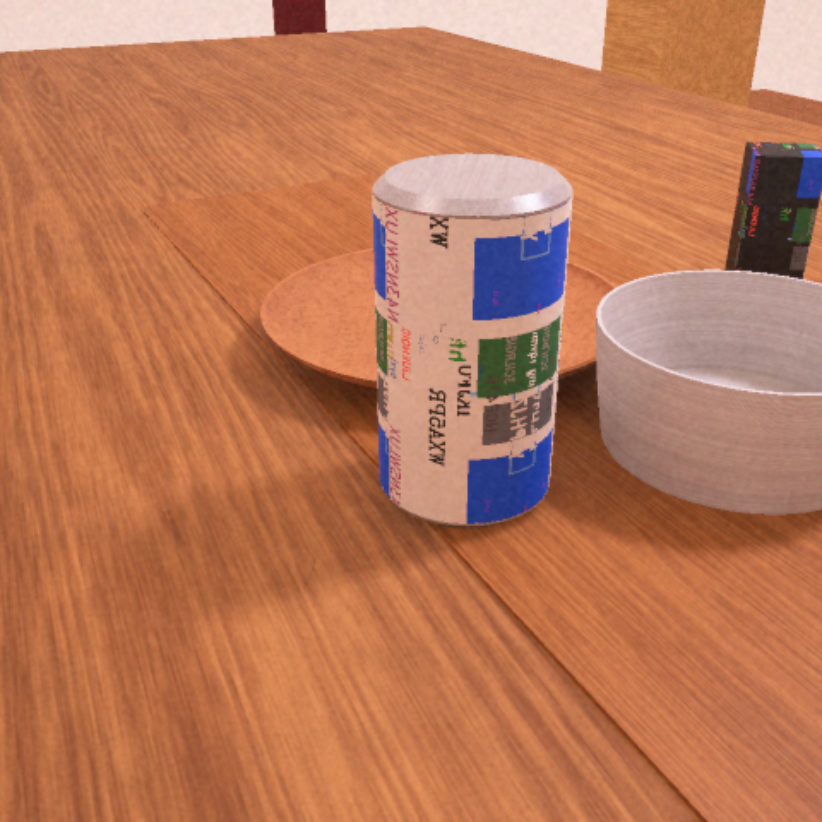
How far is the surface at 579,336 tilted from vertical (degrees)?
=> 69°
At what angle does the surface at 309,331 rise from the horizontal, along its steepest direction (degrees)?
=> 22°
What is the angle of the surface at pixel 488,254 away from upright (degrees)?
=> 0°
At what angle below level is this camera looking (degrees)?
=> 29°
